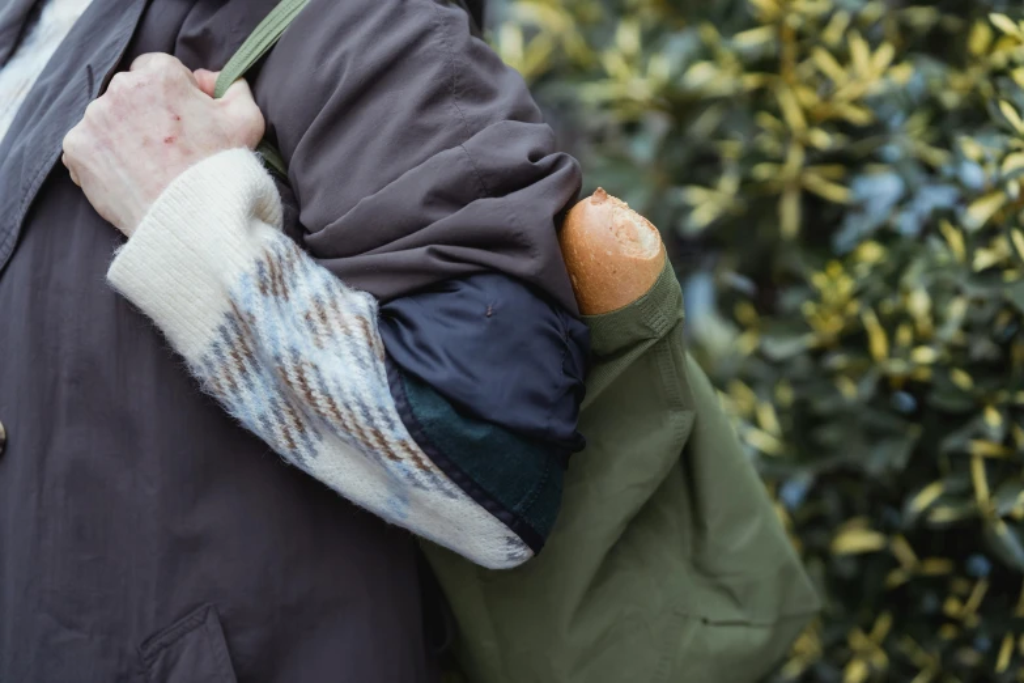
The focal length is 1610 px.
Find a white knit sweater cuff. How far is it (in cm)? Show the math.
Pixel: (199, 246)
Edges: (154, 319), (254, 155)
Size in the image = sqrt((254 - 154)**2 + (319 - 155)**2) = 192 px
Real size ~ 9.3 cm
Distance from the camera = focal length * real size / size in the image = 1610 * 9.3 / 192 = 78.0 cm
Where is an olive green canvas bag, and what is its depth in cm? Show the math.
Pixel: (640, 538)
Edges: (597, 679), (667, 263)
Size in the image = sqrt((667 - 597)**2 + (679 - 263)**2) = 422 px
Real size ~ 23.9 cm
Distance from the camera = focal length * real size / size in the image = 1610 * 23.9 / 422 = 91.2 cm
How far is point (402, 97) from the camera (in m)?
0.806
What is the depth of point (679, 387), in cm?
87.5
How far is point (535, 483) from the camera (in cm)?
80.4
